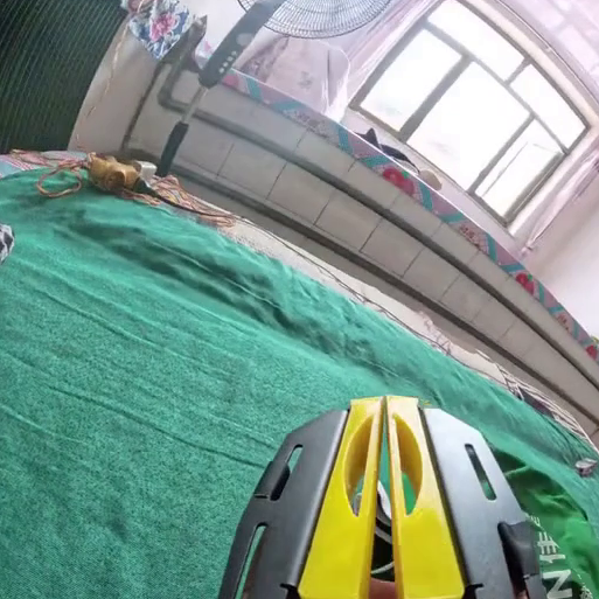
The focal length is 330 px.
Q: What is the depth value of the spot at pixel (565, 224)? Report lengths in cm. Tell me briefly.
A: Depth: 322 centimeters.
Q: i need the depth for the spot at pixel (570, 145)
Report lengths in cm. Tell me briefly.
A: About 303 centimeters.
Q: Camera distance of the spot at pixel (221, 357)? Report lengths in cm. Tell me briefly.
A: The depth is 38 centimeters.
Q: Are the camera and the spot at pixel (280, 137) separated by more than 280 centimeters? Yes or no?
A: No
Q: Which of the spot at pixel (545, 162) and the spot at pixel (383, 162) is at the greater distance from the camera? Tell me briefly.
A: The spot at pixel (545, 162) sits farther back.
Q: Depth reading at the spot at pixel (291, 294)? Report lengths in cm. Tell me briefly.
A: About 58 centimeters from the camera.
